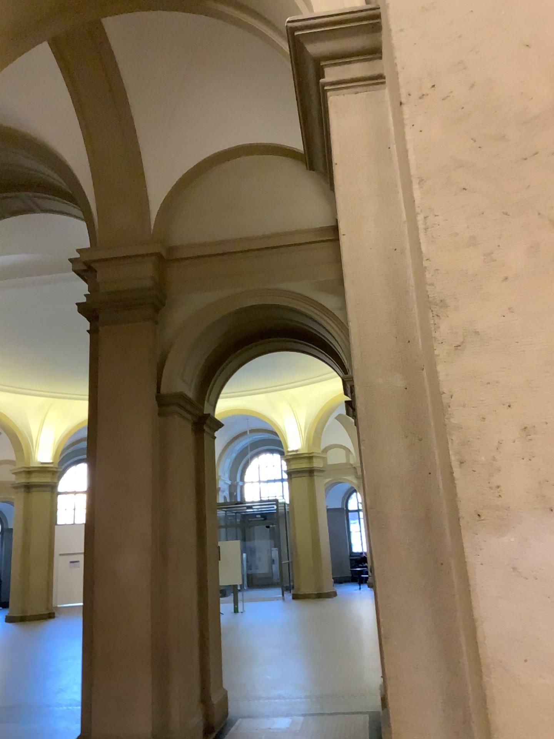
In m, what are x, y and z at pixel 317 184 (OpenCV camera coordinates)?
(0.14, -0.61, 2.13)

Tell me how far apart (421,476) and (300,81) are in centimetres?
126

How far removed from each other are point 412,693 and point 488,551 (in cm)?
41

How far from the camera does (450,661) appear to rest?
1327mm

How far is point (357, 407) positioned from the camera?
1.56 metres

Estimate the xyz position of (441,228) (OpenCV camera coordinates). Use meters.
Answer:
(0.40, -0.32, 1.47)

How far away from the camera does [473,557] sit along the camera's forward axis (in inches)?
50.2

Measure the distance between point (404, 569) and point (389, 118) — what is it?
3.97 ft

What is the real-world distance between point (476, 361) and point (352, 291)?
0.43 m

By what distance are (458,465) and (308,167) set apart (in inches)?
48.6

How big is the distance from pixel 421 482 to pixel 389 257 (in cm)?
60

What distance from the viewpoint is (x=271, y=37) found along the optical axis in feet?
6.34

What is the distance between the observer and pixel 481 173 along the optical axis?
1487 millimetres

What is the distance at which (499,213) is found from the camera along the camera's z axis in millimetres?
1452

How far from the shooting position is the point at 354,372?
1.62 m

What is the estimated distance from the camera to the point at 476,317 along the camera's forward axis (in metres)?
1.40

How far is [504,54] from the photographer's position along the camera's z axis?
1570 mm

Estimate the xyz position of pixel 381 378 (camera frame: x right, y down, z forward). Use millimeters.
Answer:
(270, 42, 1577)
